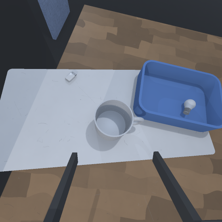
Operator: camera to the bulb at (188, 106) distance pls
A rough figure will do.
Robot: 366 mm
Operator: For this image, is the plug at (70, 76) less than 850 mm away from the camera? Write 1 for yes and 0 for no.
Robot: 1
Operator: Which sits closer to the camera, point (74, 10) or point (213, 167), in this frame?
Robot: Point (213, 167)
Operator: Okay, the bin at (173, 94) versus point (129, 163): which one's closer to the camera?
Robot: Point (129, 163)
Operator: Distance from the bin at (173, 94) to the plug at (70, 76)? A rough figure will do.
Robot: 342 mm
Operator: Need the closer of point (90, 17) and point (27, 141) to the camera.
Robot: Point (27, 141)
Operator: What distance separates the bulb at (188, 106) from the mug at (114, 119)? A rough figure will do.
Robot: 230 mm
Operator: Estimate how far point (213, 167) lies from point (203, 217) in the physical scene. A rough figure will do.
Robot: 129 mm
